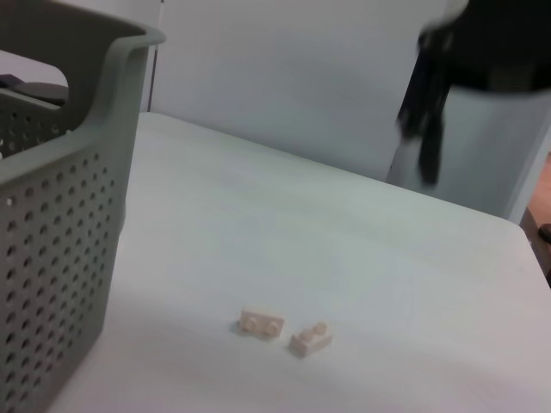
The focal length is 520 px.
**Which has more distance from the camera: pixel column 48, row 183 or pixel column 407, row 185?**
Pixel column 407, row 185

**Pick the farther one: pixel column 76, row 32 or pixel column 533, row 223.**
Pixel column 533, row 223

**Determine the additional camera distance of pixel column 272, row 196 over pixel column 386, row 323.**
20 cm

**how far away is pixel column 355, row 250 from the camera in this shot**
55 cm

